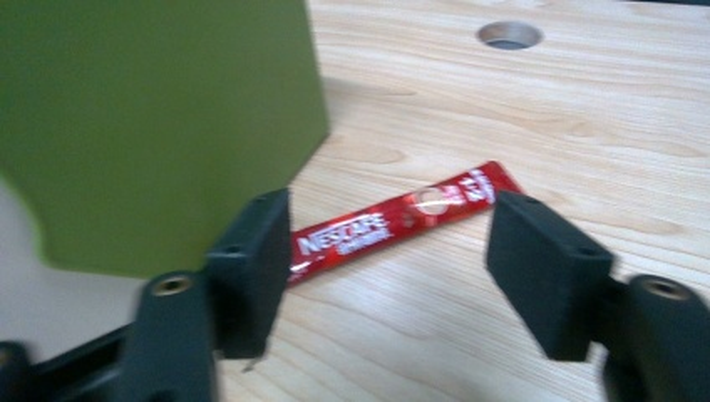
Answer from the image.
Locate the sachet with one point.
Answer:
(401, 220)
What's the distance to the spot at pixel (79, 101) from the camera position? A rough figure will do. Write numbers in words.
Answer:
ten centimetres
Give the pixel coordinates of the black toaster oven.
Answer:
not in view
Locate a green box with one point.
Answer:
(158, 126)
